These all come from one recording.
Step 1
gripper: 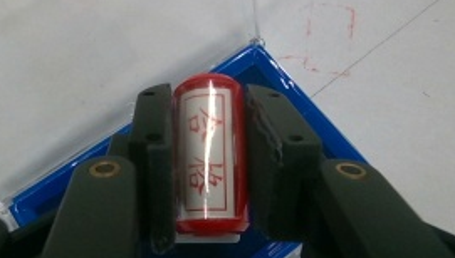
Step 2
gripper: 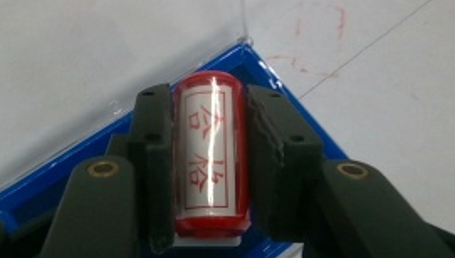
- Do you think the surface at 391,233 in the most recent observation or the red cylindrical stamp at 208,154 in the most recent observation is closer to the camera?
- the surface at 391,233 in the most recent observation
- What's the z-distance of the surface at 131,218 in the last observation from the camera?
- around 0.064 m
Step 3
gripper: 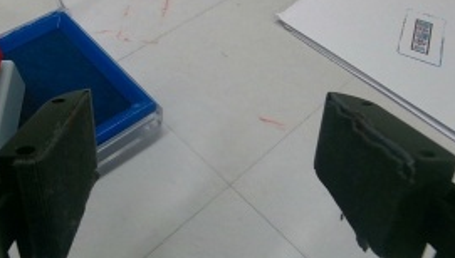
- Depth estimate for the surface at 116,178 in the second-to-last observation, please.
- around 0.074 m
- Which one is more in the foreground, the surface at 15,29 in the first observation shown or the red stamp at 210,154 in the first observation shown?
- the red stamp at 210,154 in the first observation shown
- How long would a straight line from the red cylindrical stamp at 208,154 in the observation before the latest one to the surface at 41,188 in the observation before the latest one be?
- around 0.082 m
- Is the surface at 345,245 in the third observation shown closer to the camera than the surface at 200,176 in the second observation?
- no
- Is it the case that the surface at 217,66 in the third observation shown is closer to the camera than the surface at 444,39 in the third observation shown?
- yes
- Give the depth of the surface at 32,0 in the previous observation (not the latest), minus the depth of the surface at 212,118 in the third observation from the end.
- 0.086 m
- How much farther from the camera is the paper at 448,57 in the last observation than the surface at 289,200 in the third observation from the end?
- 0.139 m
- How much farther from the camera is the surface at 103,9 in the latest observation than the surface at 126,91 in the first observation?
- 0.039 m
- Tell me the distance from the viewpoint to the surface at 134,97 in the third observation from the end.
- around 0.178 m
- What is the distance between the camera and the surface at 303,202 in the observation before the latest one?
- around 0.087 m
